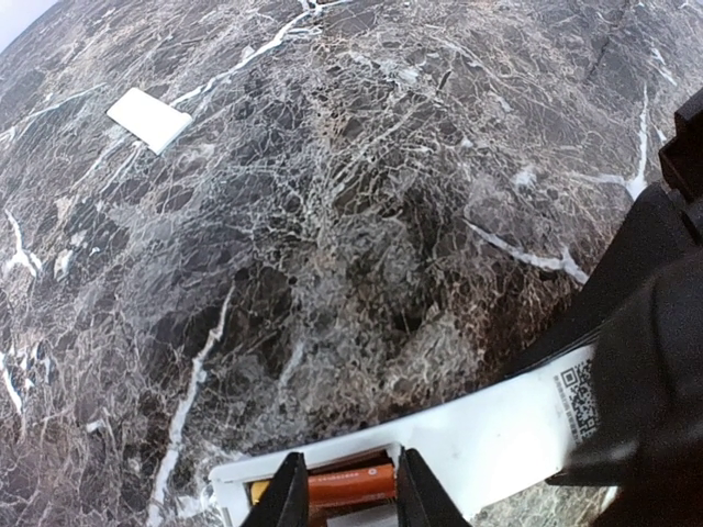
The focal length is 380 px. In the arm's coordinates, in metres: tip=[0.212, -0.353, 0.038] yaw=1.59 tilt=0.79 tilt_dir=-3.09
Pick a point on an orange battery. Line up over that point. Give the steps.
Orange battery: at (371, 483)
Going straight down, the gripper lands at: (352, 460)
Error right in the picture: about 0.006 m
Error up in the picture: about -0.007 m
Picture right, in the arm's axes = (cos(yaw), sin(yaw)) = (cos(1.59), sin(1.59)) = (-0.019, 1.000)
Picture up, in the arm's axes = (-sin(yaw), cos(yaw)) = (-1.000, -0.019)
Move = error right * picture right + error up * picture up = 0.006 * (-0.019, 1.000) + (-0.007) * (-1.000, -0.019) = (0.007, 0.006) m
Goal = tip + move = (0.212, -0.353) + (0.007, 0.006) = (0.219, -0.347) m
Distance to move = sqrt(0.007^2 + 0.006^2) = 0.009 m
Lined up before moving (within 0.02 m)? 0.009 < 0.02, so yes
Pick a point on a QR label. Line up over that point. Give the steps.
QR label: at (575, 384)
Going straight down, the gripper lands at: (352, 460)
Error right in the picture: about 0.072 m
Error up in the picture: about 0.017 m
Picture right, in the arm's axes = (cos(yaw), sin(yaw)) = (cos(1.59), sin(1.59)) = (-0.019, 1.000)
Picture up, in the arm's axes = (-sin(yaw), cos(yaw)) = (-1.000, -0.019)
Move = error right * picture right + error up * picture up = 0.072 * (-0.019, 1.000) + 0.017 * (-1.000, -0.019) = (-0.018, 0.072) m
Goal = tip + move = (0.212, -0.353) + (-0.018, 0.072) = (0.194, -0.281) m
Distance to move = sqrt((-0.018)^2 + 0.072^2) = 0.074 m
Lined up before moving (within 0.02 m)? 0.074 >= 0.02, so no
